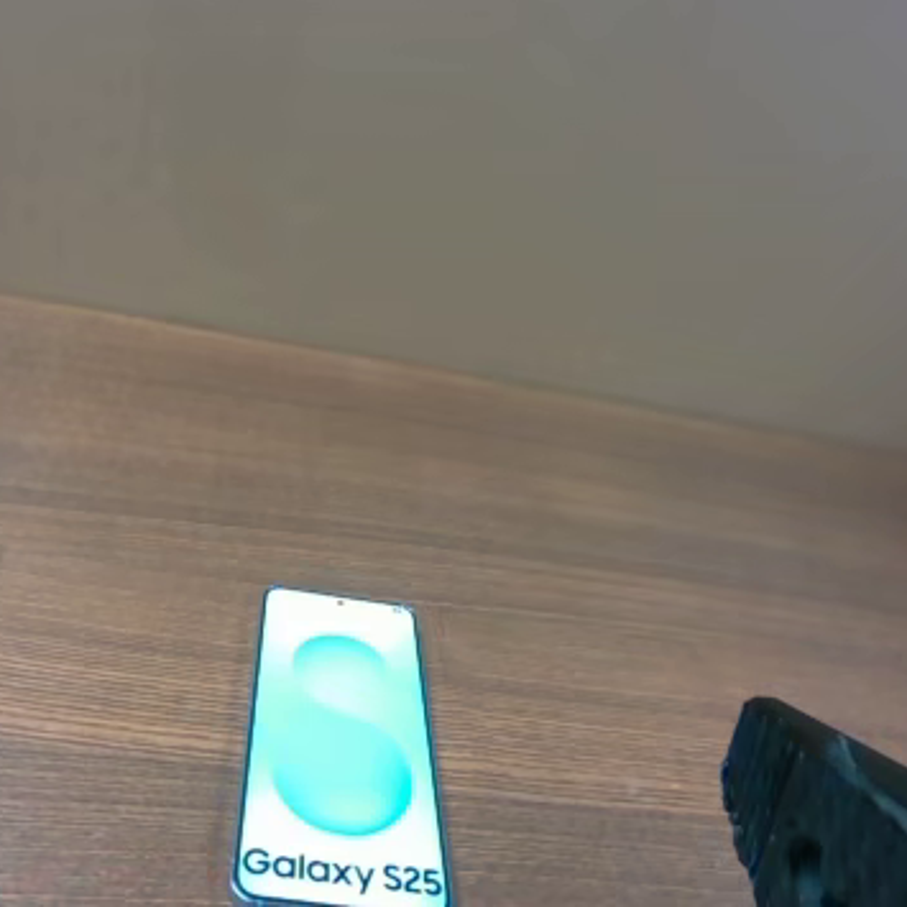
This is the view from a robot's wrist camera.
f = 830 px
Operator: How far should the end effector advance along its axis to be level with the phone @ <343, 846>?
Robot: Looks like 11.3 cm.
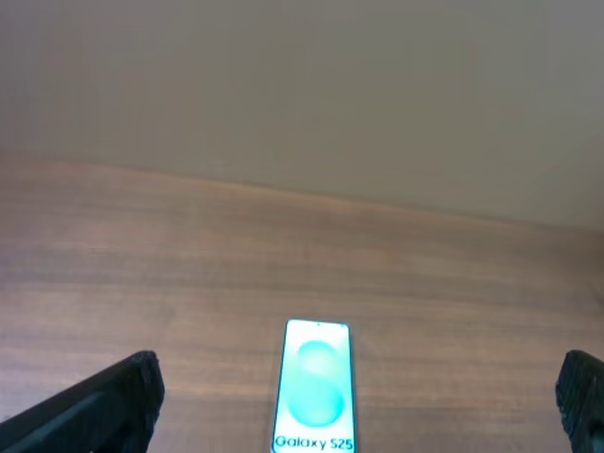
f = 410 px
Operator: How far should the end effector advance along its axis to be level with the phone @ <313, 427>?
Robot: Looks like 16.2 cm.
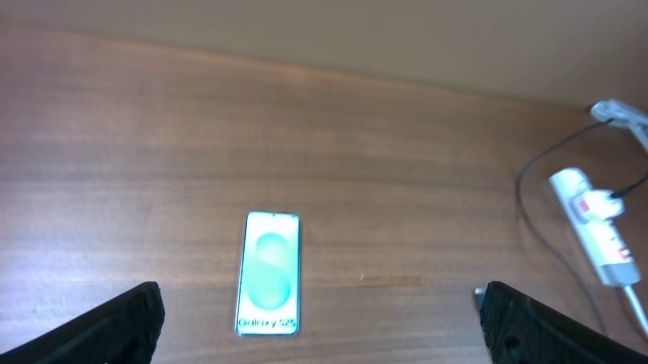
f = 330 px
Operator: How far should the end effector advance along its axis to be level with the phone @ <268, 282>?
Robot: Looks like 22.4 cm.
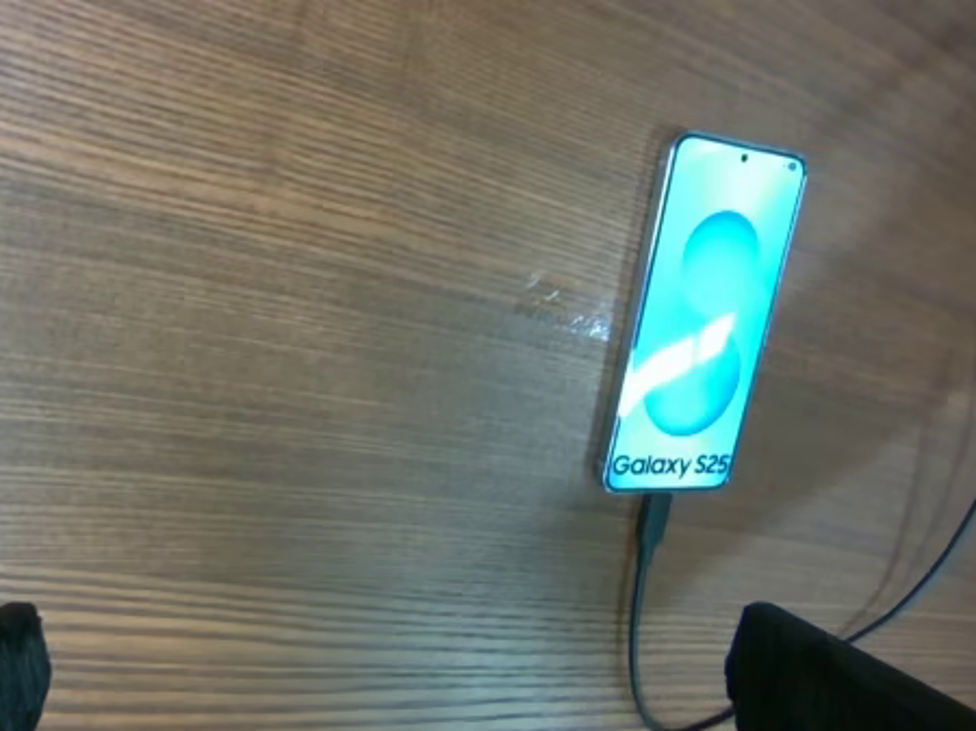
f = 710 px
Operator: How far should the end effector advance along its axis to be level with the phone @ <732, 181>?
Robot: Looks like 21.1 cm.
